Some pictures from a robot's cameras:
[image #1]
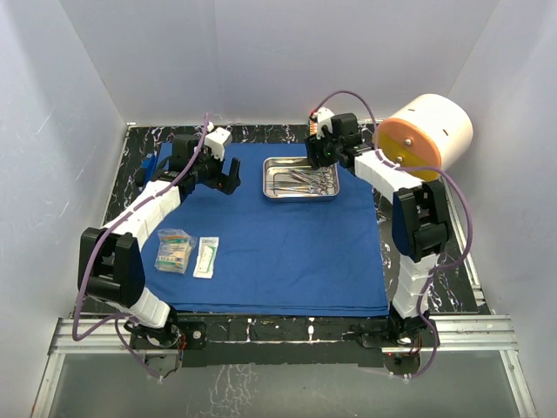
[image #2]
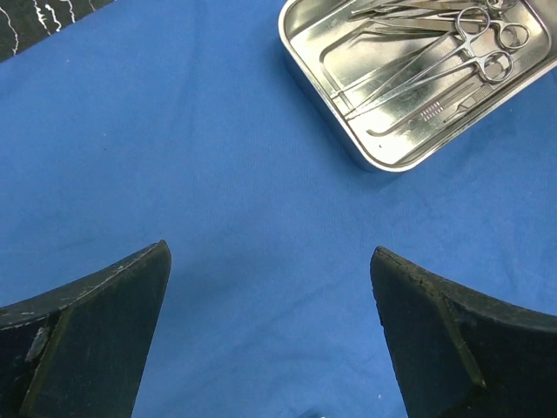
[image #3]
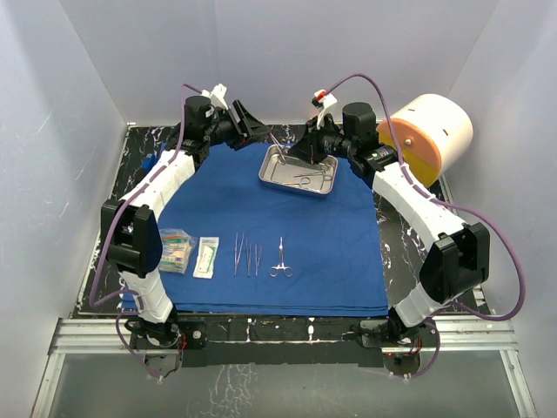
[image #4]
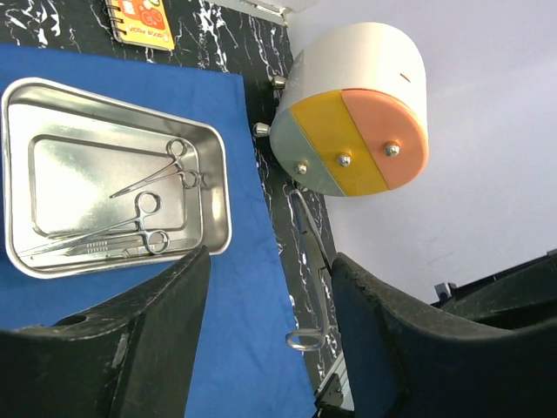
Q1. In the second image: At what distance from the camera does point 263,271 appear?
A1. 0.279 meters

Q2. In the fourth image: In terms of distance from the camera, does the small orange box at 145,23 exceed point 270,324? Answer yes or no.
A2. no

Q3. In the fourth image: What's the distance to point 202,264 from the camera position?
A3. 0.134 meters

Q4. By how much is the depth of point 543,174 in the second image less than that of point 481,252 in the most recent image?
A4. 0.388 meters

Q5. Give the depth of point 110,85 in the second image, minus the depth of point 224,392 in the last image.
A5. -0.163 meters

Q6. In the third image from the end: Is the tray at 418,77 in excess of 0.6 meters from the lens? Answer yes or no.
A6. no

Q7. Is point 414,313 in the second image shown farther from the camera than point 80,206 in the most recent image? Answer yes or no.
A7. no

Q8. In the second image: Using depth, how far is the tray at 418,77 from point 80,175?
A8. 0.302 meters

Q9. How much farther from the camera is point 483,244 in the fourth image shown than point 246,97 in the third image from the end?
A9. 0.389 meters

